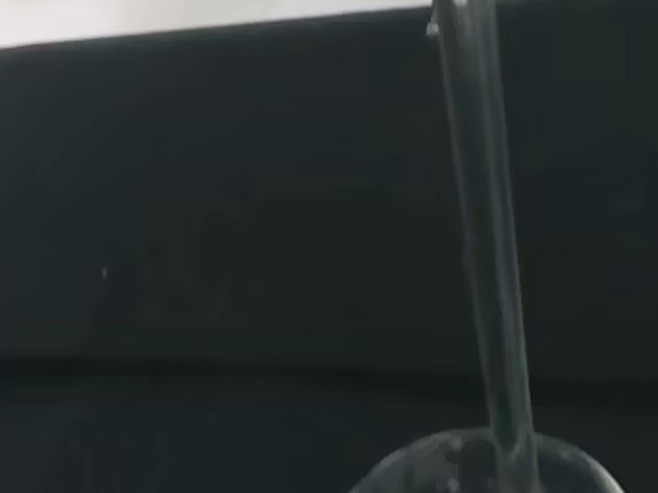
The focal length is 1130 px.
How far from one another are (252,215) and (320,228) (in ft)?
0.14

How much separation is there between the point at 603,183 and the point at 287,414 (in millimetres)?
186

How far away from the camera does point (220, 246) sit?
1.788 feet

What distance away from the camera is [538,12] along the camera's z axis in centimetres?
67.0

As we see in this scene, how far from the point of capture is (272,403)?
445mm

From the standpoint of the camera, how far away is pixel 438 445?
0.27 metres

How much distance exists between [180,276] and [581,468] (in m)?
0.30

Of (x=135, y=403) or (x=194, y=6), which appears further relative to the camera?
(x=194, y=6)

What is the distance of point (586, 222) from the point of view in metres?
0.50

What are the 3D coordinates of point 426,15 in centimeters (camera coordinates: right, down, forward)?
(5.9, -14.1, 70.3)

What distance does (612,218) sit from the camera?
49.5cm

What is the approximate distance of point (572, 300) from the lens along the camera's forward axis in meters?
0.46

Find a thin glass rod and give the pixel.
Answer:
[487,250]

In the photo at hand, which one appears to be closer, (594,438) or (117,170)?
(594,438)

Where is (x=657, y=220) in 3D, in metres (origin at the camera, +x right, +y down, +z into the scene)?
(0.137, -0.011, 0.488)

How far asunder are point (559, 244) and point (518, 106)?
12.4 cm

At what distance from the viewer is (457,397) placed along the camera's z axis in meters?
0.43
